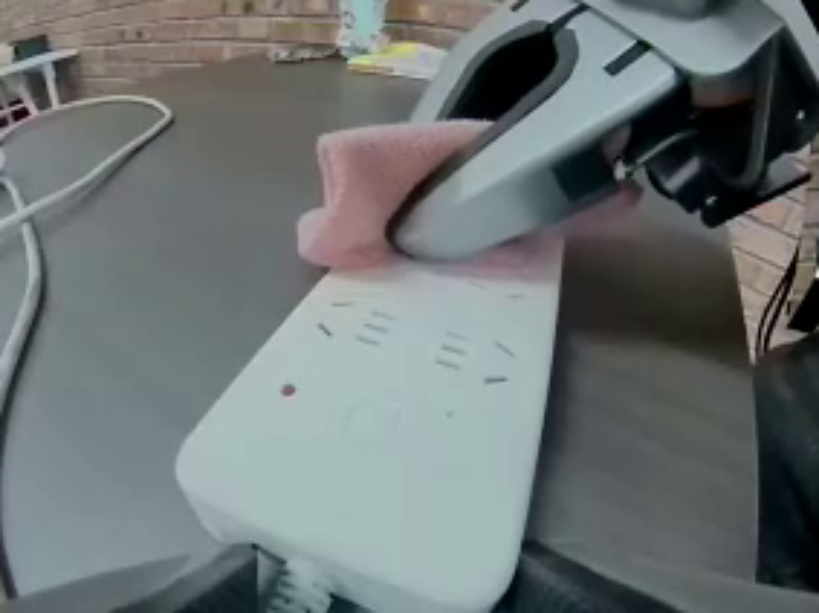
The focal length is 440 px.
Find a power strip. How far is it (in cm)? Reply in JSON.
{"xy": [371, 446], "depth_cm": 10.5}
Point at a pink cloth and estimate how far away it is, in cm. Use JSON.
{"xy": [371, 169], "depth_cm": 13.0}
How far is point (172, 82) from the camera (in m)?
0.585
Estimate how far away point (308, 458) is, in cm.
10.1
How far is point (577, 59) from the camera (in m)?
0.114
